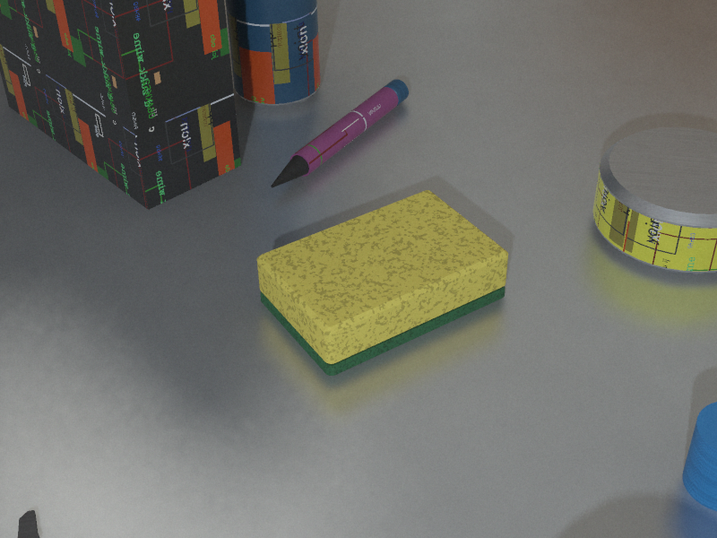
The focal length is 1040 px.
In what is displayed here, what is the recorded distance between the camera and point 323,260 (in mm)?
465

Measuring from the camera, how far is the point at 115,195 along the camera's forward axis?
0.556 m

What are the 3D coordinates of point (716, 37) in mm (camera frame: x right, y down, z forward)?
(237, -154, 690)

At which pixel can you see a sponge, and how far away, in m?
(381,280), 0.453 m

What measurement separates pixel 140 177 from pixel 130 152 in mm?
13

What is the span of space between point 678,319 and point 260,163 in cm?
24.1

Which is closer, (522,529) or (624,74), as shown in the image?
(522,529)

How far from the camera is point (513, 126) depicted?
0.605 metres

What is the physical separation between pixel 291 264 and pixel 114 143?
139mm

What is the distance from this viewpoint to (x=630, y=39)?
0.690 metres

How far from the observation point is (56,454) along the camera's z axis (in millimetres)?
414

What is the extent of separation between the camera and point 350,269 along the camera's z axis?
459 mm

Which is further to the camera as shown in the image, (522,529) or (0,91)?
(0,91)

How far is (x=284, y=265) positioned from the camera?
462 mm

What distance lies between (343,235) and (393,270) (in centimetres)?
3.4

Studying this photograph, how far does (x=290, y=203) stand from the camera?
548 millimetres

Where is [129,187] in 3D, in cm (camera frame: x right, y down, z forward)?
(-12.1, -4.3, 54.9)
